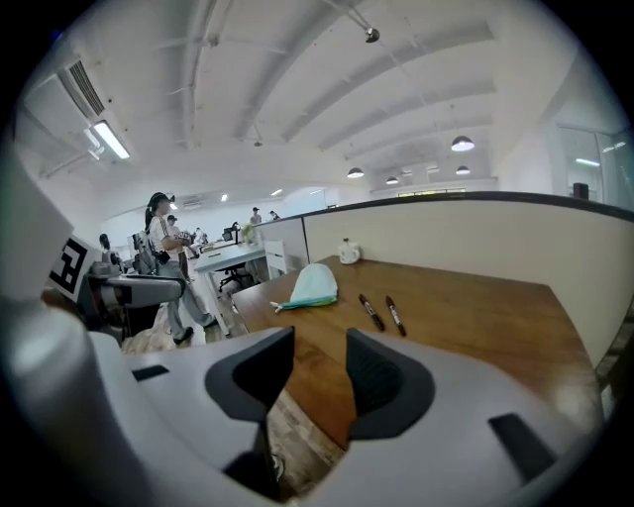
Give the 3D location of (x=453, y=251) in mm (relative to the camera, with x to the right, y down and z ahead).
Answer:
(476, -8, 426)

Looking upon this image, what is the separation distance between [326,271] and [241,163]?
4310 millimetres

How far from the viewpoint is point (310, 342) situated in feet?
0.93

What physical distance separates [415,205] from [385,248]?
221 millimetres

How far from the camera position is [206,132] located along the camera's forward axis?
238.1cm

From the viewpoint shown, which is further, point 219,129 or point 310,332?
point 219,129

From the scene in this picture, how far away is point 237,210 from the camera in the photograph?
461.5cm

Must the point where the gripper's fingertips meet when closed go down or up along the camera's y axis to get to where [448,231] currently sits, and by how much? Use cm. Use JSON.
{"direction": "up", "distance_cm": 13.1}

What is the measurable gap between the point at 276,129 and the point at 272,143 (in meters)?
0.48

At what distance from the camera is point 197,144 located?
252.7 centimetres

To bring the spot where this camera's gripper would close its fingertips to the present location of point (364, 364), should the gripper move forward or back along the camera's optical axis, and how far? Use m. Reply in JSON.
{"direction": "back", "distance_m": 0.031}

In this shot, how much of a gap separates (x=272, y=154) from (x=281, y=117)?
1166 millimetres

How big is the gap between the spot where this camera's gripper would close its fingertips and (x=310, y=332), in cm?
24.2

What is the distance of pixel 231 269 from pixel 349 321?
258.8 centimetres

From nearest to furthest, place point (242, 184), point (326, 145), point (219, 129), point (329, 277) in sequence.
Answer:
1. point (329, 277)
2. point (219, 129)
3. point (242, 184)
4. point (326, 145)

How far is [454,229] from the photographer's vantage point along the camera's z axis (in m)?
0.41

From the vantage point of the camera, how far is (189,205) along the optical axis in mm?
3749

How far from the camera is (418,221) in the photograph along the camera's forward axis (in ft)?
1.65

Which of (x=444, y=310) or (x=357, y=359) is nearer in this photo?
(x=357, y=359)

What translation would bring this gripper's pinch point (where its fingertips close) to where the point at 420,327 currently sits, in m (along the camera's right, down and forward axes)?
(0.220, 0.103, 0.154)

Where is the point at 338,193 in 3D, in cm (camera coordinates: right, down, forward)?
(70.1, -220.4, 527.1)

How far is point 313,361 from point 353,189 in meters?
5.95

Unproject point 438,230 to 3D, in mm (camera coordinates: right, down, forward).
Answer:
(431, -83, 454)

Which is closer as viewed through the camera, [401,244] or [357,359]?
[357,359]

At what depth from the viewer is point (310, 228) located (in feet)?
3.31

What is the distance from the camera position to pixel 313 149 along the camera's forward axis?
13.856 ft

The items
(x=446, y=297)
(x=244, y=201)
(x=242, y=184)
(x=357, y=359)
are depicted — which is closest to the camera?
(x=357, y=359)
